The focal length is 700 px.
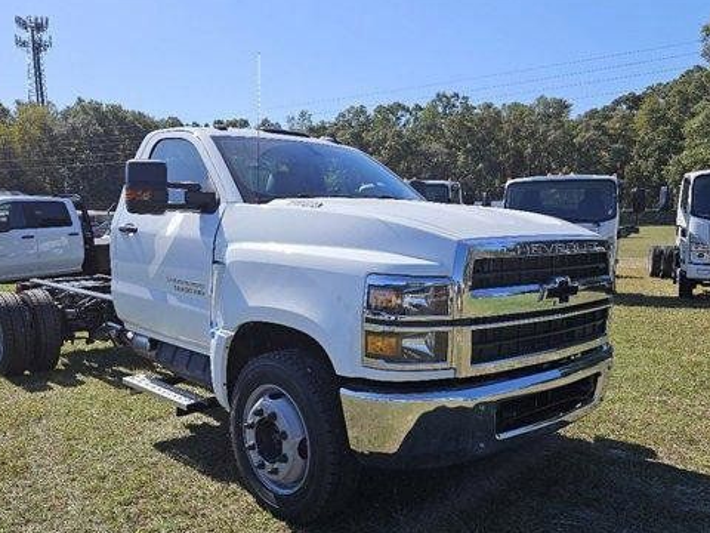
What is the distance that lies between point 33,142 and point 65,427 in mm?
74649

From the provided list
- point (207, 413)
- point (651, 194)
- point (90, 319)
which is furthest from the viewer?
point (651, 194)

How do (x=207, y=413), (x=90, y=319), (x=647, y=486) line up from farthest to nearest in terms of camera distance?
(x=90, y=319)
(x=207, y=413)
(x=647, y=486)

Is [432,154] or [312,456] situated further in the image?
[432,154]

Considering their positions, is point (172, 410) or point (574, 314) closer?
point (574, 314)

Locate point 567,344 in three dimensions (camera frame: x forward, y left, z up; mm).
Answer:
(3755, -1115, -412)

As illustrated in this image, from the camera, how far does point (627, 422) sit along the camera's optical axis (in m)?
5.31

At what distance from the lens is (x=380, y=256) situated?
3.26 metres

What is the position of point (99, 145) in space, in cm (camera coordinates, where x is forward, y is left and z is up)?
(7406, 2738, 1294)

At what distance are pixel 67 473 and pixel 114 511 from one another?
2.38ft

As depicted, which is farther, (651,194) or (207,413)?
(651,194)

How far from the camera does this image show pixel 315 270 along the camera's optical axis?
3.40m

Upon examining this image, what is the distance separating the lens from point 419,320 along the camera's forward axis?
3.11 metres

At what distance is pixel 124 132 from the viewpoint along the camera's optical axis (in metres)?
77.0

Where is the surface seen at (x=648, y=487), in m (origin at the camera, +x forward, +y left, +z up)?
(4.17, -1.72, -1.30)

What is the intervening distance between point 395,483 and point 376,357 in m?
1.37

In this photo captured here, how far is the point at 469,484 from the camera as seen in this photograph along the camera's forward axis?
13.6ft

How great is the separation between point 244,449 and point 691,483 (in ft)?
8.72

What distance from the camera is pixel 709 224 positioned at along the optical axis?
11805mm

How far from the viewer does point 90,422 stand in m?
5.26

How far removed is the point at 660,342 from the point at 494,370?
5.66m

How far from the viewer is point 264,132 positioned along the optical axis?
4986 mm

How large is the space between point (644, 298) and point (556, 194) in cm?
239
